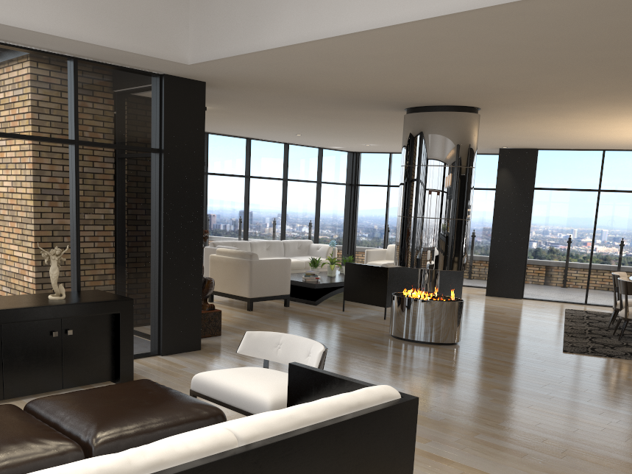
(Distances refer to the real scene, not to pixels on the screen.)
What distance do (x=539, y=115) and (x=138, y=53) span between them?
4771 mm

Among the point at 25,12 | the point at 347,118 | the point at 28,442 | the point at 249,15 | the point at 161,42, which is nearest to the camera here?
the point at 28,442

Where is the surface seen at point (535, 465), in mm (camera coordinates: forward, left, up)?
(4067, -1412, -1464)

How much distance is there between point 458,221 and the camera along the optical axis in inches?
298

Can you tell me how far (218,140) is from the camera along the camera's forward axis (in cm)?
1191

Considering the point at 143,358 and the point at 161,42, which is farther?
the point at 143,358

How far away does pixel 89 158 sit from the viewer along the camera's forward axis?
5910mm

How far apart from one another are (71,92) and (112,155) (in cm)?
63

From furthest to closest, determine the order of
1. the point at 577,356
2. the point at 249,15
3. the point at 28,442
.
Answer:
1. the point at 577,356
2. the point at 249,15
3. the point at 28,442

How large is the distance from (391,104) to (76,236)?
3.79 m

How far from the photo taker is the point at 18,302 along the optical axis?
4967mm

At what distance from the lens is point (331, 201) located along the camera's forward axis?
14.2 m

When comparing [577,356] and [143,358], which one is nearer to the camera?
[143,358]

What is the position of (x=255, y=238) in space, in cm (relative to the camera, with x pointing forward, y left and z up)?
(1269, 117, -4)

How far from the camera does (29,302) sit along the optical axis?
4.95 metres

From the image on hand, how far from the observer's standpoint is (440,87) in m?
6.43

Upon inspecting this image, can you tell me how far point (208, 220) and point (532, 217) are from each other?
5925 millimetres

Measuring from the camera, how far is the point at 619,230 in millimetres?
11610

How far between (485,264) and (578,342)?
218 inches

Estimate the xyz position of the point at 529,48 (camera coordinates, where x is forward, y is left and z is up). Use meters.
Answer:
(4.81, -1.50, 1.31)

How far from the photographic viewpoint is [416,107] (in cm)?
771

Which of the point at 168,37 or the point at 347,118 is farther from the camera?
the point at 347,118

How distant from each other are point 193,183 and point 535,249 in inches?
302
